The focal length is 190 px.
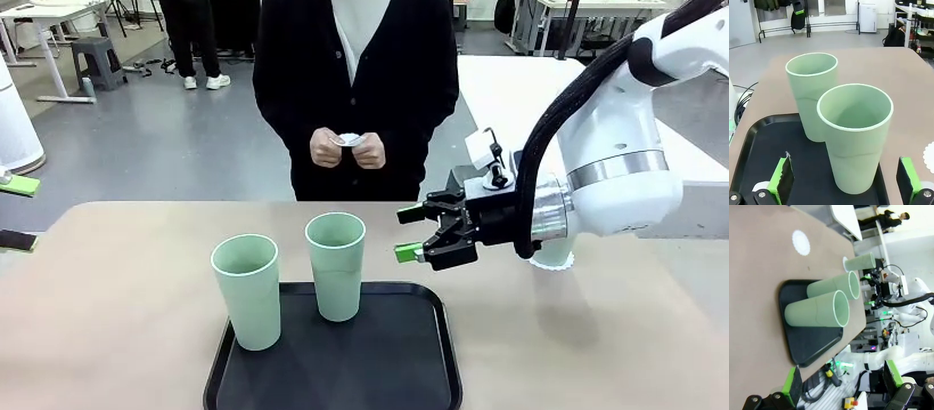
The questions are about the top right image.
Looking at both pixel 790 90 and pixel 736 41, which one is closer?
pixel 790 90

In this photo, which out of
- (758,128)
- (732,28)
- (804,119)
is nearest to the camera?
(804,119)

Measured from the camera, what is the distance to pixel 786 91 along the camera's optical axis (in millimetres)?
552

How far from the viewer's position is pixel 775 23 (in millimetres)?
3703

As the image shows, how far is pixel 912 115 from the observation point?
0.432 m

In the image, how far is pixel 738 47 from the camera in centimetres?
368.3

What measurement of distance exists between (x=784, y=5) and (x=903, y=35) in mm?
2190

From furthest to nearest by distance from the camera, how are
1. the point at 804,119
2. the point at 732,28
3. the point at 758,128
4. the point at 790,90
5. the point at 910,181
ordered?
1. the point at 732,28
2. the point at 790,90
3. the point at 758,128
4. the point at 804,119
5. the point at 910,181

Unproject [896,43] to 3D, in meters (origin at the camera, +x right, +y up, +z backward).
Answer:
(1.028, 0.941, -2.905)

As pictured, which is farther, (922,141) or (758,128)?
(758,128)

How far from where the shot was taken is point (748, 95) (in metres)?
0.729

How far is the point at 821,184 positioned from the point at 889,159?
0.439ft

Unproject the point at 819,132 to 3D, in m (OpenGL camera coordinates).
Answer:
(-0.023, -0.055, -0.364)

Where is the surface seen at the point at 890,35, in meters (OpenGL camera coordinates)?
(0.945, 1.094, -2.967)

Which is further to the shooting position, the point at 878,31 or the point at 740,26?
the point at 878,31

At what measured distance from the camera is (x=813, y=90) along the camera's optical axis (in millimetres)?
297

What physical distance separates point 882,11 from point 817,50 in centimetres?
181.4

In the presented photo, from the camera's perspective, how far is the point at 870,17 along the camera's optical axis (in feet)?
11.966

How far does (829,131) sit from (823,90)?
0.112 m

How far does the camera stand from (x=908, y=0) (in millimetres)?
3669

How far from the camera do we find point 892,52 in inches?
28.81

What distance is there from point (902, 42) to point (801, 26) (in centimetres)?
189.4

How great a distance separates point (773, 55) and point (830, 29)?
1.487 m
